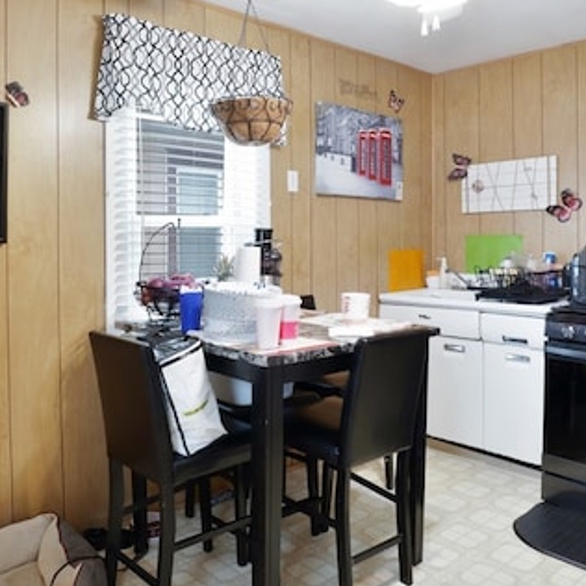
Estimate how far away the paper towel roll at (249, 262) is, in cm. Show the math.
Opposite edges: (248, 244), (248, 284)
True size ≈ 16.4 cm
Size in pixels = 284 - 244 = 40 px
Focal length ≈ 600 px
Distance from the camera = focal length · true size / size in pixels = 600 · 16.4 / 40 = 246.0 cm
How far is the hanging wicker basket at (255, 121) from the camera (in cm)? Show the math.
Opposite edges: (211, 111), (290, 111)
True size ≈ 27.9 cm
Size in pixels = 290 - 211 = 79 px
Distance from the camera = focal length · true size / size in pixels = 600 · 27.9 / 79 = 211.9 cm
